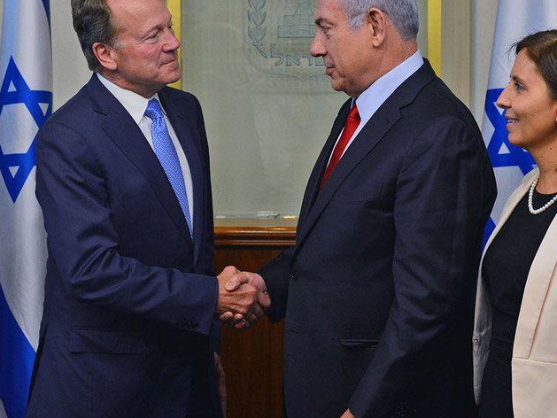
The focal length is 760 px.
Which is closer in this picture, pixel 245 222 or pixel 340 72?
pixel 340 72

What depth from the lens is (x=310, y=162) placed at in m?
3.79

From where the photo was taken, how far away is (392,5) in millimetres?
1964

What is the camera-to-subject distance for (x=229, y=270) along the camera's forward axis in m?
2.18

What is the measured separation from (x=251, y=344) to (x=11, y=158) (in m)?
1.21

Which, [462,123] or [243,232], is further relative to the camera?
[243,232]

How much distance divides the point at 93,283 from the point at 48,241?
8.9 inches

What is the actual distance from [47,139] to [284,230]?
1311 millimetres

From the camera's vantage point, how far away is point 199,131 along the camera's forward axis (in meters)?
2.44

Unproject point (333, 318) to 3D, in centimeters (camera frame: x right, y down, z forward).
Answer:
(14, 28, 191)

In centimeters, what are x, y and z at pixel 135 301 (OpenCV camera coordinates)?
(-37, 24, 196)

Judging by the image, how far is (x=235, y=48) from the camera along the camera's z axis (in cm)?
376

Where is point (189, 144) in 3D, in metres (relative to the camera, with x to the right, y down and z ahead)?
(-0.27, -0.19, 2.27)

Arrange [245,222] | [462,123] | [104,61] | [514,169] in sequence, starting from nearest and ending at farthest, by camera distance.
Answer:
1. [462,123]
2. [104,61]
3. [514,169]
4. [245,222]

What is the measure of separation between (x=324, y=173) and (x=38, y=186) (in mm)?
792

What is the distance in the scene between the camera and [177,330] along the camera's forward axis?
7.01 ft

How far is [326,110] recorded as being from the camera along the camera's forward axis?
149 inches

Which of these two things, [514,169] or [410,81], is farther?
[514,169]

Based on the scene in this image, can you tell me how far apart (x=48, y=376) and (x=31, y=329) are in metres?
0.76

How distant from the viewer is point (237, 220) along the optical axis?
343 cm

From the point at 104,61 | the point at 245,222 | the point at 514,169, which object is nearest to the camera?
the point at 104,61

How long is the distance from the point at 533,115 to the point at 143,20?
1.12m

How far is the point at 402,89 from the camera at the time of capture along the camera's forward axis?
6.40 ft
